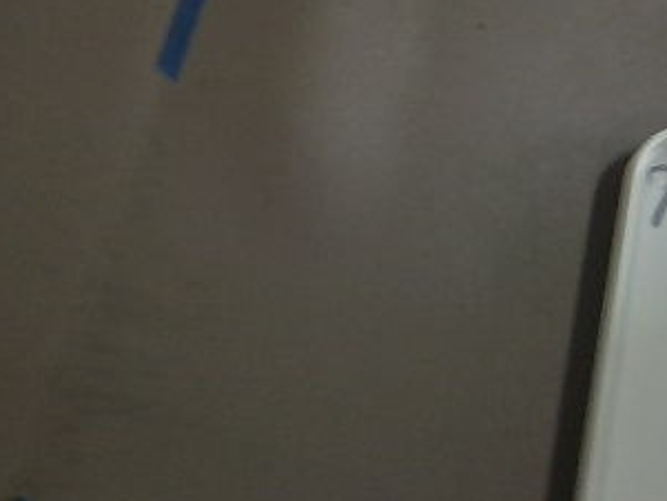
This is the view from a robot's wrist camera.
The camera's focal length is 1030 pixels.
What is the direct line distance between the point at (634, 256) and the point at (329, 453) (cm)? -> 16.0 centimeters
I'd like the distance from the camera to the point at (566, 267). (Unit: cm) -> 42.9 centimeters
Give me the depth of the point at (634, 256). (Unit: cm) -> 44.3 centimeters
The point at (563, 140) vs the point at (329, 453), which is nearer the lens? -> the point at (329, 453)
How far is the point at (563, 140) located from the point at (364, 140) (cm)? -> 9.0 centimeters
